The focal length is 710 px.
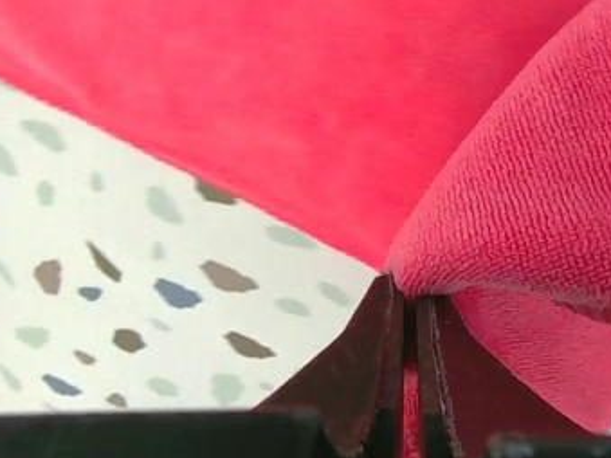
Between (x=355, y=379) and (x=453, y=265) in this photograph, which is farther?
(x=453, y=265)

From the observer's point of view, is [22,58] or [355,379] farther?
[22,58]

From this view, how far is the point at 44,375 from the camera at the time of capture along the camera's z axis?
339 mm

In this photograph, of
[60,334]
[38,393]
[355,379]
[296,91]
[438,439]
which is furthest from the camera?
[38,393]

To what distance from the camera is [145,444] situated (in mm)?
35

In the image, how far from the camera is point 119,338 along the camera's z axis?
29.9 centimetres

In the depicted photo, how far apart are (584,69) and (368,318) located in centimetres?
6.2

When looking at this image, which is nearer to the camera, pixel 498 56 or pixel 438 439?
pixel 438 439

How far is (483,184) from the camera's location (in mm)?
132

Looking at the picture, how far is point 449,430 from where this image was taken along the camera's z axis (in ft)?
0.236

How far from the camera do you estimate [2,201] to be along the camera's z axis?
283mm

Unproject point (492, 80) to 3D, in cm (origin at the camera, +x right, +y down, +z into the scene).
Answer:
(4.7, -3.8, 17.4)

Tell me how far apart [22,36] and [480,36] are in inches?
5.68

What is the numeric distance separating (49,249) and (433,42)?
17.8 cm

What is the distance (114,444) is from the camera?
0.035 m

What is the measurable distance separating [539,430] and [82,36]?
0.192 meters

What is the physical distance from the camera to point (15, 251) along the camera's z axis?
0.973ft

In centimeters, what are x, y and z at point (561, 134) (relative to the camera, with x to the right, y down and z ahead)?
(4.8, -1.8, 12.9)

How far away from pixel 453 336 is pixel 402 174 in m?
0.098

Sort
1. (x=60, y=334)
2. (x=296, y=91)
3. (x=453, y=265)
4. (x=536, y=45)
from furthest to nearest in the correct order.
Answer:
(x=60, y=334), (x=296, y=91), (x=536, y=45), (x=453, y=265)

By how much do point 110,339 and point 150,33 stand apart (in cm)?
14.0

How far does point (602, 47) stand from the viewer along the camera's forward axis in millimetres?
125

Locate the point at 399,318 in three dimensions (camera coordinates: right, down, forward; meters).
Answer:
(0.016, 0.015, 0.119)
